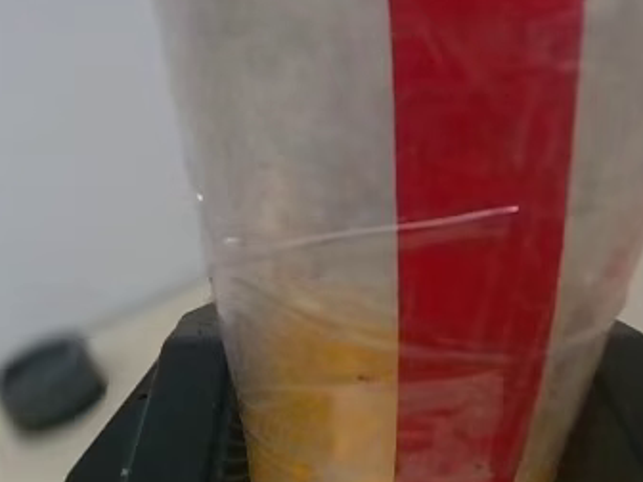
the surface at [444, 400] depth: 6.5 centimetres.
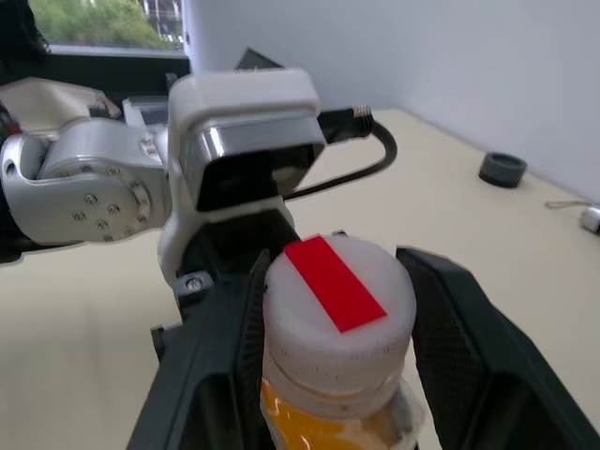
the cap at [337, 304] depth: 8.8 centimetres.
